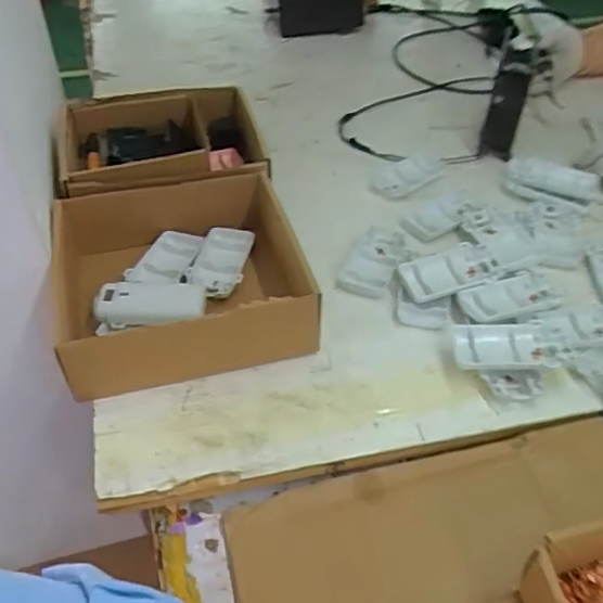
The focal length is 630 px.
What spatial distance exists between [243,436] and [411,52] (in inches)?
28.99

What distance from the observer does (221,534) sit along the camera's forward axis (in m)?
0.453

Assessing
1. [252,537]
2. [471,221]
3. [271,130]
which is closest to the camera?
[252,537]

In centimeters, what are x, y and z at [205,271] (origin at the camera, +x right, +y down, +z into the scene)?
(-9.1, -2.8, 59.8)

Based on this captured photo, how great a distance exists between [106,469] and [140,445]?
0.029 meters

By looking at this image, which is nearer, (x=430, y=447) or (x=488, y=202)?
(x=430, y=447)

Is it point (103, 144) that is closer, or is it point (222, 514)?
point (222, 514)

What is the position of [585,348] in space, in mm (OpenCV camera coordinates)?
(239, 40, 533)

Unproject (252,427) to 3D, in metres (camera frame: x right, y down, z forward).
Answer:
(-0.038, 0.097, 0.487)

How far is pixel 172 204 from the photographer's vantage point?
61.1 centimetres

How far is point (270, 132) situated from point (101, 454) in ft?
1.638

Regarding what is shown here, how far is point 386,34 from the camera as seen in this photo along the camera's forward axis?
1021 mm

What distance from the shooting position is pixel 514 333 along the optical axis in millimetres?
535

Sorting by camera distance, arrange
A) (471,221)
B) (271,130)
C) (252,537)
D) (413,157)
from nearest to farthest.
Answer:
1. (252,537)
2. (471,221)
3. (413,157)
4. (271,130)

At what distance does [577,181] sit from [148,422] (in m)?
0.531

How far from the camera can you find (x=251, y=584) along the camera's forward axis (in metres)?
0.426

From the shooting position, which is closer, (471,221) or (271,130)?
(471,221)

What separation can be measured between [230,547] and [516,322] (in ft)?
0.977

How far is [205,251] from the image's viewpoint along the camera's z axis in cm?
61.4

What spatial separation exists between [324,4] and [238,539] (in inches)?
35.22

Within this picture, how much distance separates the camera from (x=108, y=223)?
0.601 meters

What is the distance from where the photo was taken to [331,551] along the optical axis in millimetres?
442

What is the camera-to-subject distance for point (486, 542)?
1.435 feet
